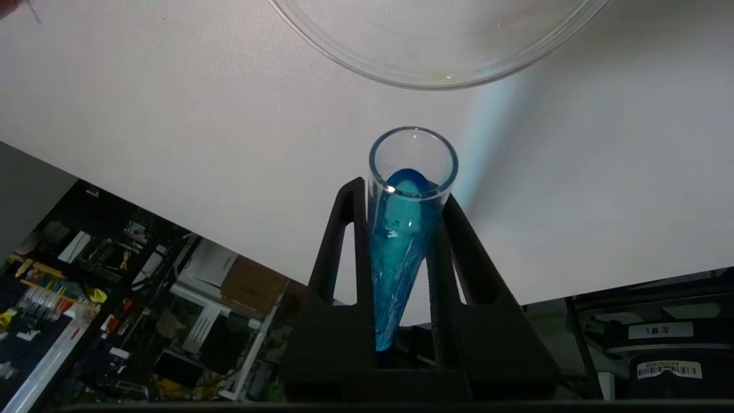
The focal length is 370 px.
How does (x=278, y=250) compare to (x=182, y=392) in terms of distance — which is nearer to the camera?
(x=278, y=250)

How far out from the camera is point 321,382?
0.067 m

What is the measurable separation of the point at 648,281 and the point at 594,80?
0.495ft

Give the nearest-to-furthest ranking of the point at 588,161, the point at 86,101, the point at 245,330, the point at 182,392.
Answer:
the point at 588,161, the point at 86,101, the point at 182,392, the point at 245,330

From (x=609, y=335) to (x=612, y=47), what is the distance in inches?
9.65

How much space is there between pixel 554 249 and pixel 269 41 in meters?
0.194

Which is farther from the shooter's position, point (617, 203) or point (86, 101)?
point (86, 101)

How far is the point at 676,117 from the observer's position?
0.427 ft

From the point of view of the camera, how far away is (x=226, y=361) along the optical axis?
2.686 metres

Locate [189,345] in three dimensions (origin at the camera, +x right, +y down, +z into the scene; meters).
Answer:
(-1.206, 0.980, 2.550)

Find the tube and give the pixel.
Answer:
(402, 241)

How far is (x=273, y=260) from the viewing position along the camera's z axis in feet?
1.391

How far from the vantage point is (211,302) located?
2.546 m

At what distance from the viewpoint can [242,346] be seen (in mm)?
2773

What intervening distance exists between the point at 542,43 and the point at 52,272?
2.275 metres

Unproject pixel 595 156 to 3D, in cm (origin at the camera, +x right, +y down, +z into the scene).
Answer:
(9.8, -2.0, 15.6)

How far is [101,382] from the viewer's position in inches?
86.48

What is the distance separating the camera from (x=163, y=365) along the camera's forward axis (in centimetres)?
243.8
